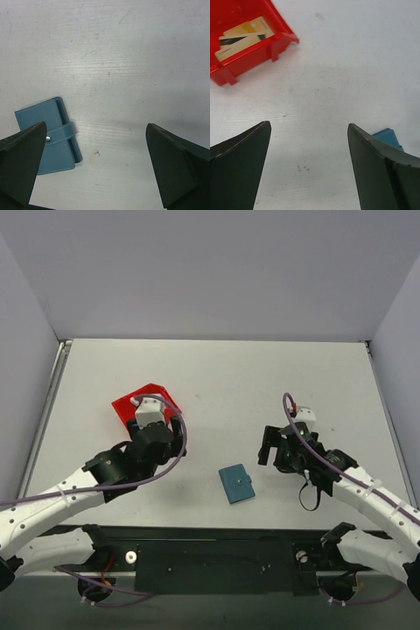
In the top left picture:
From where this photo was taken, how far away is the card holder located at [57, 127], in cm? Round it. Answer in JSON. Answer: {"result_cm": 24}
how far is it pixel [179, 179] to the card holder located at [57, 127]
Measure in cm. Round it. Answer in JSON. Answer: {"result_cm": 19}
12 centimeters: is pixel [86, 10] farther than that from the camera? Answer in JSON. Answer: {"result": true}
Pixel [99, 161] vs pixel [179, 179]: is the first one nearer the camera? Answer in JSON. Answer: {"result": false}
